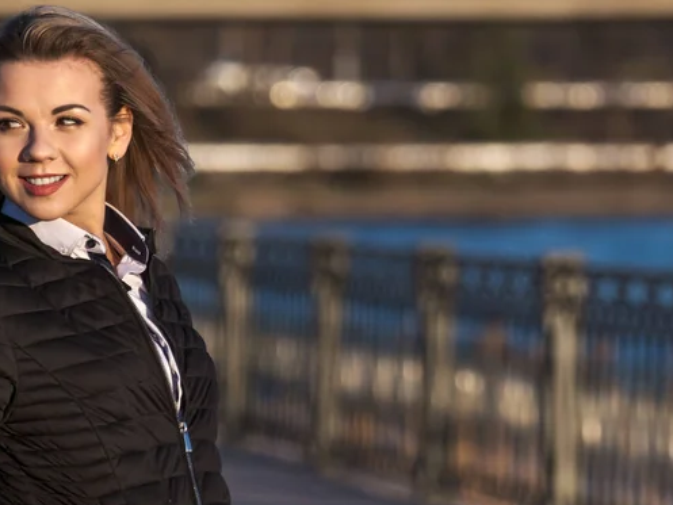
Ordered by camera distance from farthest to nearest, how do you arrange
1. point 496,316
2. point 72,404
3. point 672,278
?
point 496,316
point 672,278
point 72,404

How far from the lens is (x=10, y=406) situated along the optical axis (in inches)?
157

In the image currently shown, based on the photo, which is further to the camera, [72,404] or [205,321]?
[205,321]

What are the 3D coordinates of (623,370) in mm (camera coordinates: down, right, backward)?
(445, 1084, -12766)

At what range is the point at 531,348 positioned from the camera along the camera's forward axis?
45.9ft

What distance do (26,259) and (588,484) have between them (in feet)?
30.7

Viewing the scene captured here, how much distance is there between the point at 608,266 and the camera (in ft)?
43.4

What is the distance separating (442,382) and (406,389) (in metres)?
0.77

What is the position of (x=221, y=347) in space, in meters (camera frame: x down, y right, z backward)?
(0.56, -0.68, -19.84)

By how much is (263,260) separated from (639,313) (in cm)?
691

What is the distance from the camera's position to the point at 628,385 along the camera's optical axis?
12688 millimetres

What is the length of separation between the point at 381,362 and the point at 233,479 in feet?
3.28

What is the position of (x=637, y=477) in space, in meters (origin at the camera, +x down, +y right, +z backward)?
(0.85, 1.13, -12.73)

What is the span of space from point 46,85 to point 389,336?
476 inches

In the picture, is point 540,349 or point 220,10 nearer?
point 540,349

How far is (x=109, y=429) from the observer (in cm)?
408

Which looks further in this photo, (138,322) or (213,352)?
(213,352)

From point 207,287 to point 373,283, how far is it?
4.02 metres

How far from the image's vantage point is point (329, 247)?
56.0ft

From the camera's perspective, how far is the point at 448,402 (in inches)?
608

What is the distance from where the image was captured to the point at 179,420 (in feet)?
14.1

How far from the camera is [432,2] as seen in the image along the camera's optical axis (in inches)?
3063

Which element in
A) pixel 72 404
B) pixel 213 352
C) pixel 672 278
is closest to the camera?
pixel 72 404
